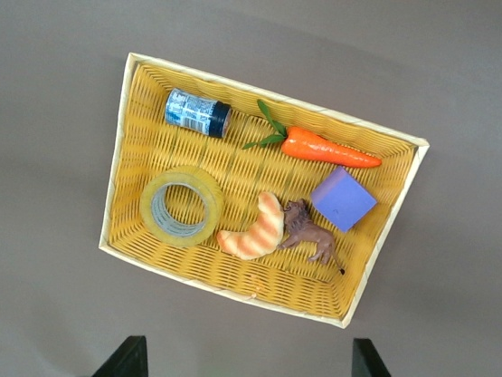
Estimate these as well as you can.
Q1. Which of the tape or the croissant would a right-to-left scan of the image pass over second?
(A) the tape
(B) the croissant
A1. (A)

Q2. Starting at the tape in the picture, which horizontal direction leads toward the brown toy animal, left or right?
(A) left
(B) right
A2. (B)

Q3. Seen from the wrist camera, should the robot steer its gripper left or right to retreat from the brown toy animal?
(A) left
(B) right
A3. (A)

